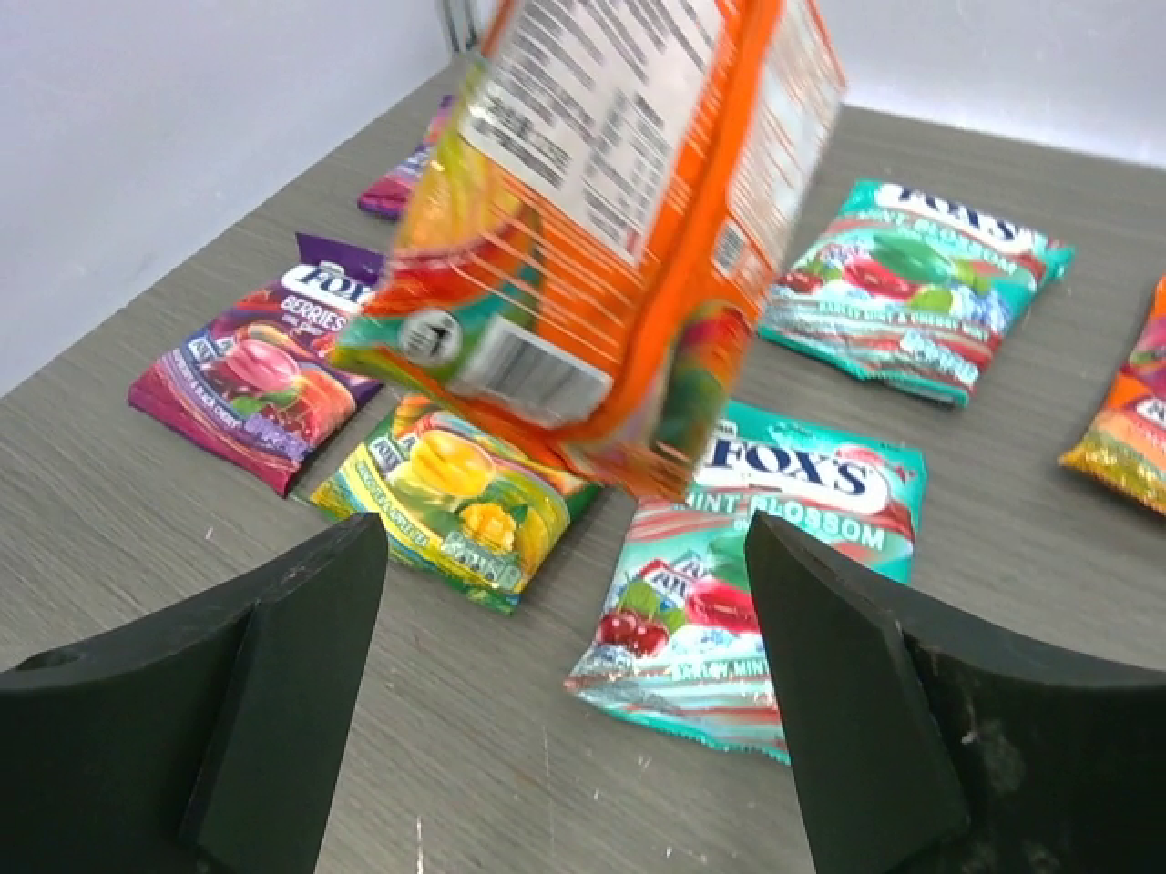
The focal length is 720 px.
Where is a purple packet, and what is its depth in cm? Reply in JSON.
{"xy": [248, 390], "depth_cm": 42.1}
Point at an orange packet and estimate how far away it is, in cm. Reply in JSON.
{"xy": [1119, 450], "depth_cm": 32.7}
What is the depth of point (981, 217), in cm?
42.5
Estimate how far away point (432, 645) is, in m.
0.34
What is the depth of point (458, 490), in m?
0.36
